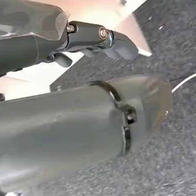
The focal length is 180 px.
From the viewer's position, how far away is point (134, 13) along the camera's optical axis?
3.004 feet

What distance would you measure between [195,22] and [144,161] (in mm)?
582

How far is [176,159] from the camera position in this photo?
631mm

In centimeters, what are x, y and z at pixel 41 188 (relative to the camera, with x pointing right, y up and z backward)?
(-36.5, -58.4, -111.0)

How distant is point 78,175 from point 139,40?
2.446 ft

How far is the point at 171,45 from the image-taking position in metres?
0.734

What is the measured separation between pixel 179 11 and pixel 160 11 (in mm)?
90

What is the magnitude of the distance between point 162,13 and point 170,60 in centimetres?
24.4

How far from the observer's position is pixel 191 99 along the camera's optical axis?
64.0cm

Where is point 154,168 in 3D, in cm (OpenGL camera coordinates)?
(21.8, -27.1, -67.7)

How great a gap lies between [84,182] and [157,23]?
0.849 metres

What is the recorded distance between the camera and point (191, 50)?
67.3cm

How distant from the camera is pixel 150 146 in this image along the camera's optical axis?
705 millimetres

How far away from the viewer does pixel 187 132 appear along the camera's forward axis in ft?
2.053

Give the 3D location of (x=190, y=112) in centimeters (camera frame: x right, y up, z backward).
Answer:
(33.2, -5.2, -63.2)

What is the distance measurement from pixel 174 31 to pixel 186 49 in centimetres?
10.7

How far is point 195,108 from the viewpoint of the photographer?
62.4cm

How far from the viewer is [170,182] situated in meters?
0.630
